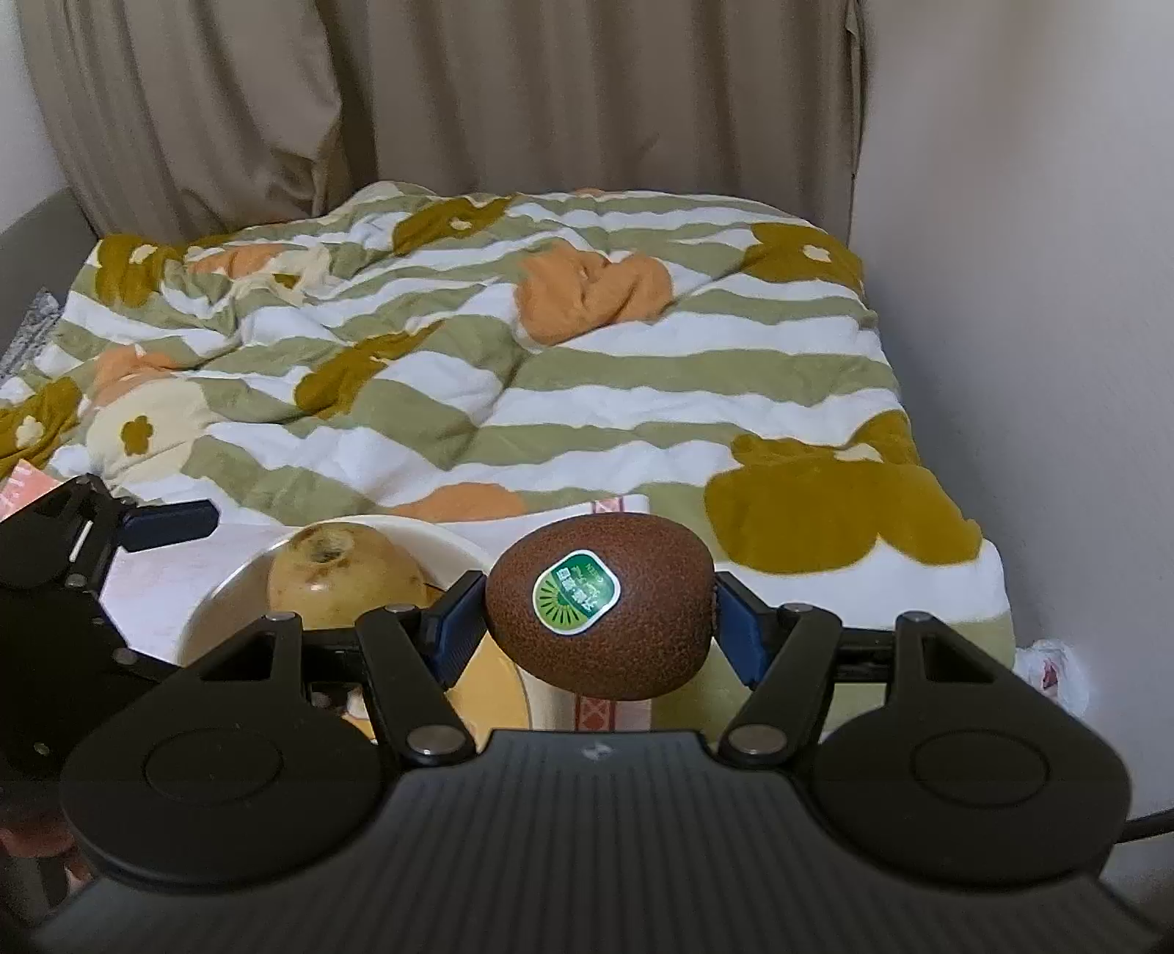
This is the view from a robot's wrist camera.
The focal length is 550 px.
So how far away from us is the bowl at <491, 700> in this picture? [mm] Roughly 209 millimeters.
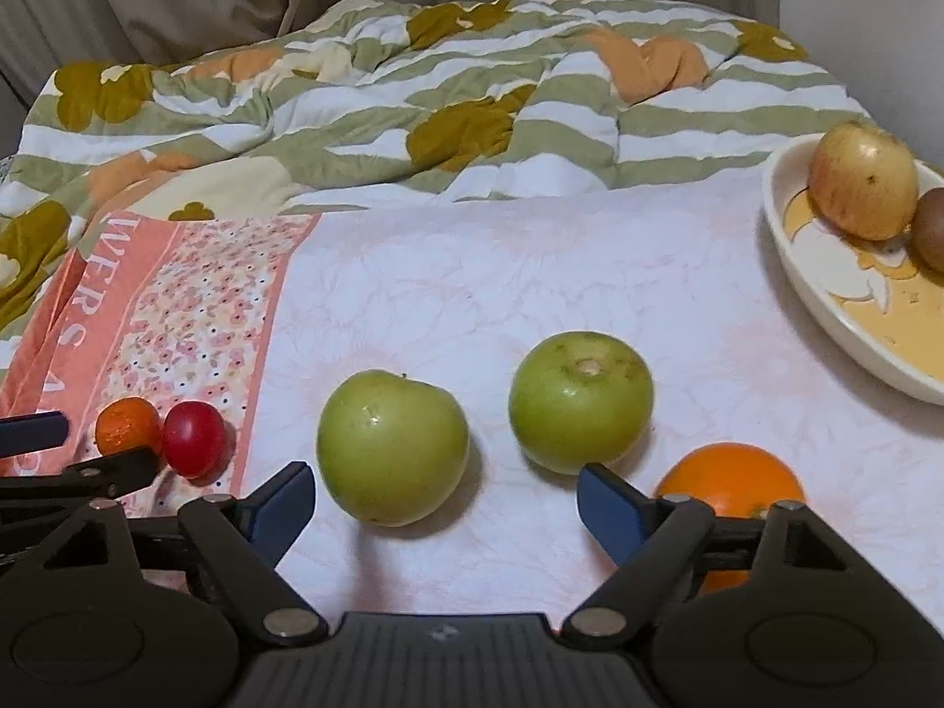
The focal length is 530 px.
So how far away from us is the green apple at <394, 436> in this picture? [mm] Roughly 164 millimeters.
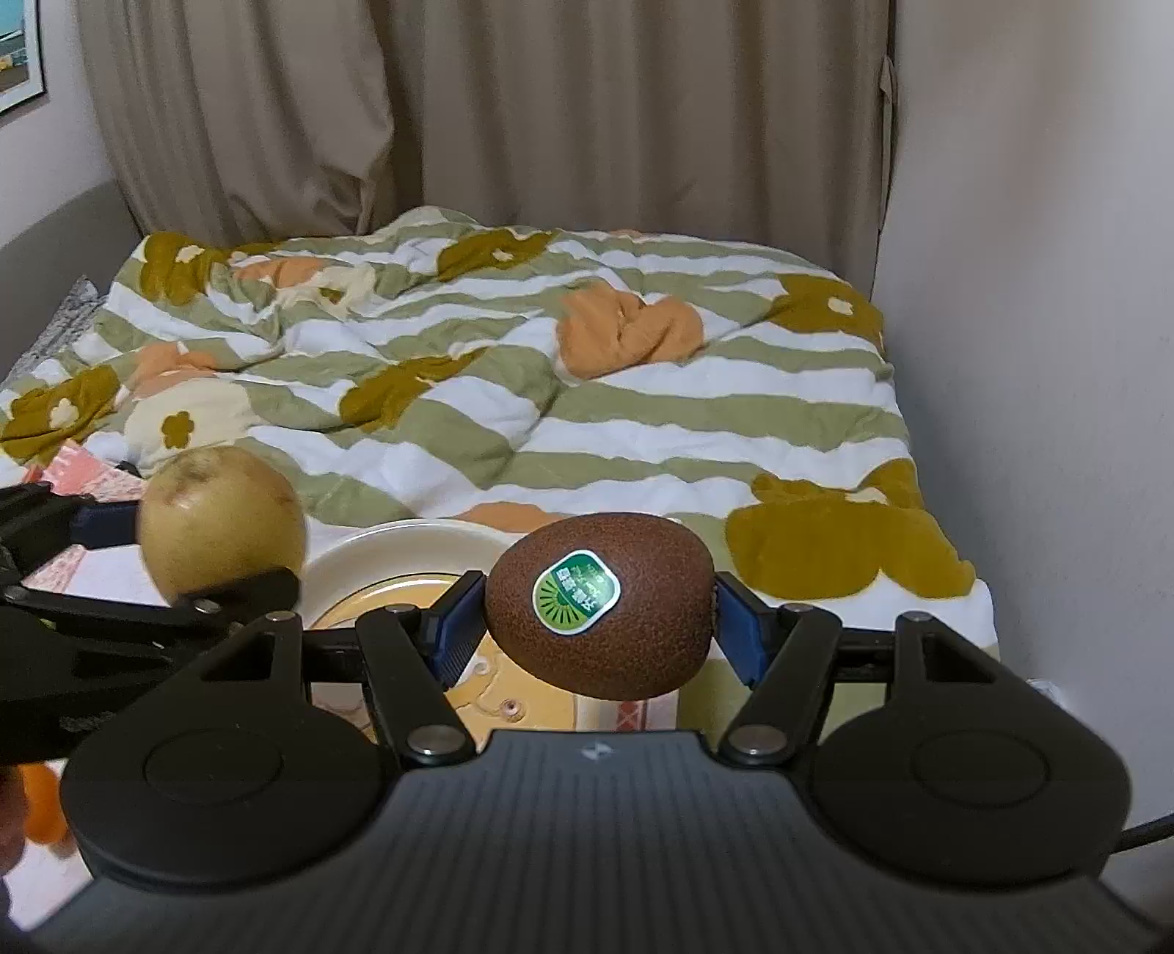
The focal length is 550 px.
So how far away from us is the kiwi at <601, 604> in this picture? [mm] Roughly 111 millimeters.
